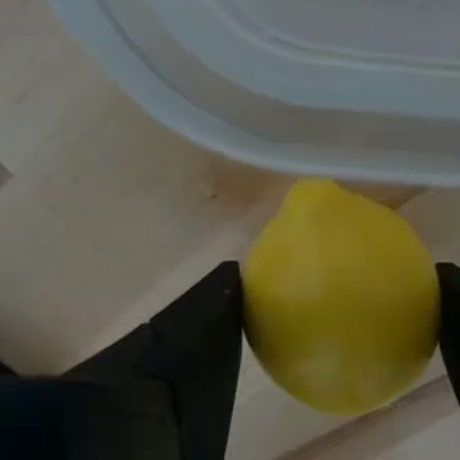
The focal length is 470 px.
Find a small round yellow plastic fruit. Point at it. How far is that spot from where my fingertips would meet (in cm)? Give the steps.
Where the fingertips would meet: pixel (339, 288), depth ≈ 11.0 cm
Small round yellow plastic fruit: pixel (339, 275), depth ≈ 8.7 cm
Forward = object depth − fingertip depth = 8.7 − 11.0 = -2.3 cm
Right of the fingertips ≈ -0.2 cm
Down from the fingertips ≈ -0.6 cm
Straight-line distance = √(forward² + right² + down²) = √((-2.3)² + (-0.2)² + (-0.6)²) = 2.4 cm
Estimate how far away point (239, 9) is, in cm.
10.2
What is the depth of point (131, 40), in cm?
10.5
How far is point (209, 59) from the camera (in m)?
0.107
